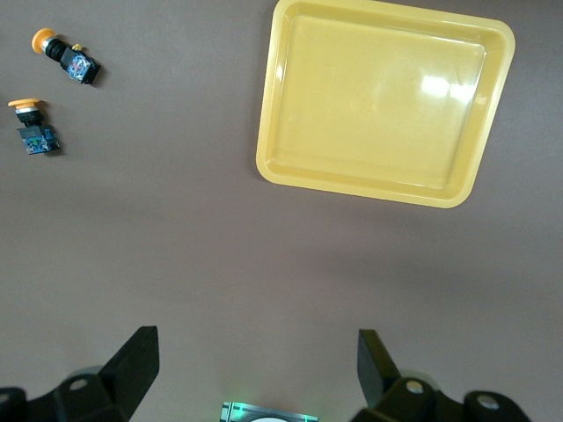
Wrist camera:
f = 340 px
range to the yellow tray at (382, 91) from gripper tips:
446 mm.
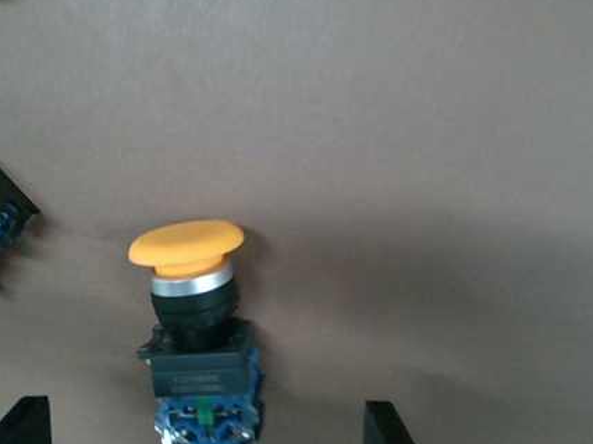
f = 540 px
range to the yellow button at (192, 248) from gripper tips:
50 mm.
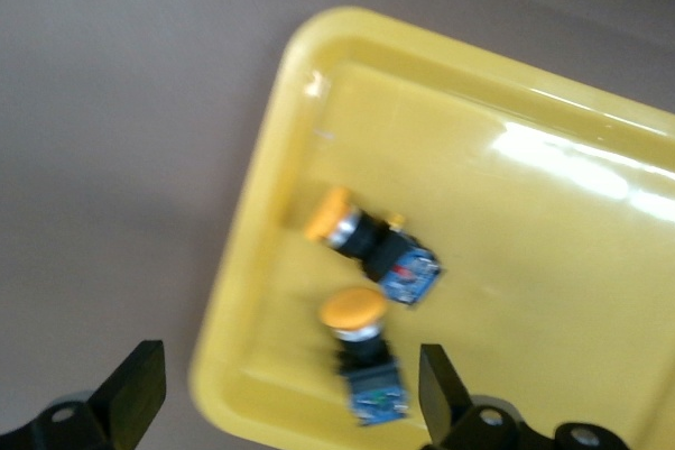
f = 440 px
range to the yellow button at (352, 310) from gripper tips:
105 mm.
